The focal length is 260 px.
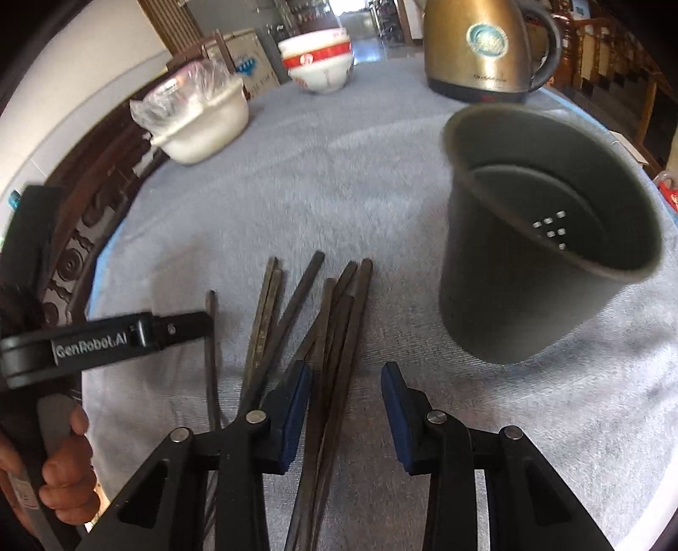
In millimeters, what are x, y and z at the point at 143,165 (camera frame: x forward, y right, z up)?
(400, -449, 303)

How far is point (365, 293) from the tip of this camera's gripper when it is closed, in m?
0.048

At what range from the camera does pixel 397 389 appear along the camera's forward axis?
0.094m

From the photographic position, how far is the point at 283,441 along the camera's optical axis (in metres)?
0.069

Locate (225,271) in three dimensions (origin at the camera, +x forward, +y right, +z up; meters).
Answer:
(0.196, -0.095, 0.023)

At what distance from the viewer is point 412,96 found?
26.6 centimetres

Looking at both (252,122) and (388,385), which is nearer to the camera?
(388,385)

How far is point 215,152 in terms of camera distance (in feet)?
1.069

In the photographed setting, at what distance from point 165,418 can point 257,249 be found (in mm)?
155

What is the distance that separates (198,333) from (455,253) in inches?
5.86

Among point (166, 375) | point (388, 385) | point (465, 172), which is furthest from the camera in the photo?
point (166, 375)

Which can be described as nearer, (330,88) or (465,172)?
(465,172)

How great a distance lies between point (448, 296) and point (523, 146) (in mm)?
76

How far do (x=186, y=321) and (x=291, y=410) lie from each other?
9.6 cm

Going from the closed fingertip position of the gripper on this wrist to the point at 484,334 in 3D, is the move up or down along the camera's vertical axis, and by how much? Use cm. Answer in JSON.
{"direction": "up", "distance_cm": 2.2}

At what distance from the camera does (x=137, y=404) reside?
0.162 m

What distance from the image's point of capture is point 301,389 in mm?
98

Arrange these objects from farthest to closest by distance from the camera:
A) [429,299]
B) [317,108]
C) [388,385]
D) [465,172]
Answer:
[317,108] > [429,299] > [388,385] > [465,172]

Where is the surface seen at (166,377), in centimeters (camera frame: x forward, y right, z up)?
(16.7, -14.1, -6.2)

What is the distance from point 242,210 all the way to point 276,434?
0.215 metres

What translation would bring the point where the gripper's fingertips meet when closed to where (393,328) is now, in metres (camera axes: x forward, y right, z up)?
(0.014, 0.027, 0.021)

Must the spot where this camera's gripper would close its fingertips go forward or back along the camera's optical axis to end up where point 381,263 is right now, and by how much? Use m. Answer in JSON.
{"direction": "forward", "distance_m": 0.033}

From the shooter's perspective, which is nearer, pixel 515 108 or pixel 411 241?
pixel 515 108

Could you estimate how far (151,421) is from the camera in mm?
152

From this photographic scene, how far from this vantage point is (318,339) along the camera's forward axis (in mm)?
145

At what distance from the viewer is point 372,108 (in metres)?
0.265

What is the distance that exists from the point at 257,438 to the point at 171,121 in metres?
0.406
